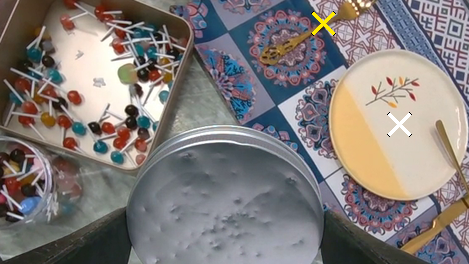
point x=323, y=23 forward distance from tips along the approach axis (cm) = 37
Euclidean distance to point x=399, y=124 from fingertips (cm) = 39
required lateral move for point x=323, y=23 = right
